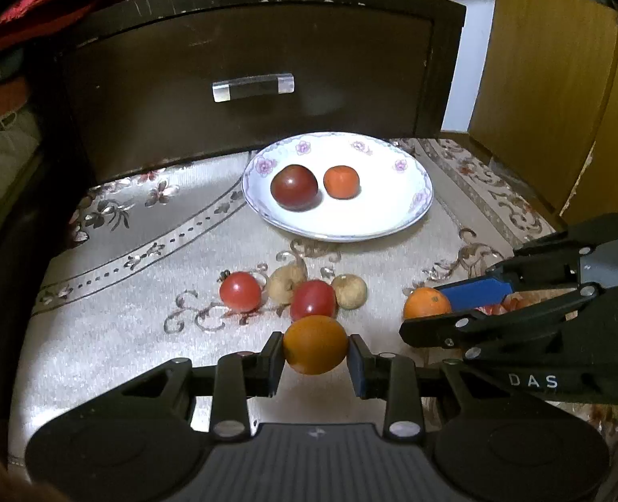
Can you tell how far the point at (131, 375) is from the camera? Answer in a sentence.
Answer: Seen from the camera, the point at (131, 375) lies at a depth of 168 mm.
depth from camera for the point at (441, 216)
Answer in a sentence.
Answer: The estimated depth of the point at (441, 216) from the camera is 287 mm.
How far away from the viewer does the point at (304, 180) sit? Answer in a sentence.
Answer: The distance between the lens and the point at (304, 180) is 262 mm.
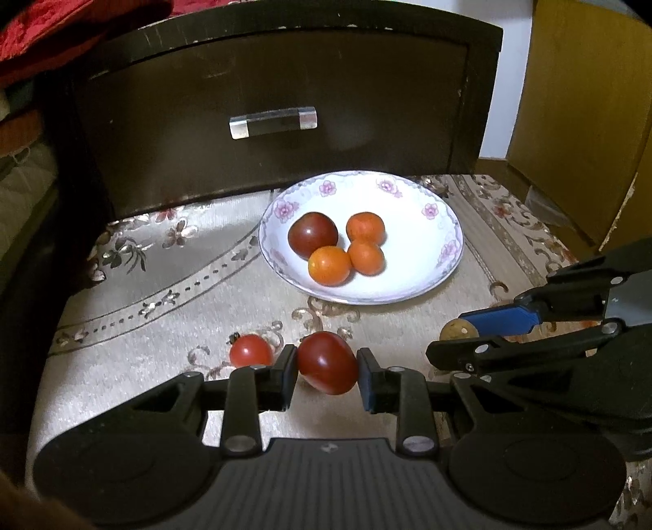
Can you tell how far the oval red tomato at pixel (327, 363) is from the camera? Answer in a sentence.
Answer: Seen from the camera, the oval red tomato at pixel (327, 363) lies at a depth of 138 mm.
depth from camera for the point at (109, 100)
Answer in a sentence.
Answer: The estimated depth of the point at (109, 100) from the camera is 216 mm.
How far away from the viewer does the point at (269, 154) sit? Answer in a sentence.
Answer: The distance between the lens and the point at (269, 154) is 320 mm.
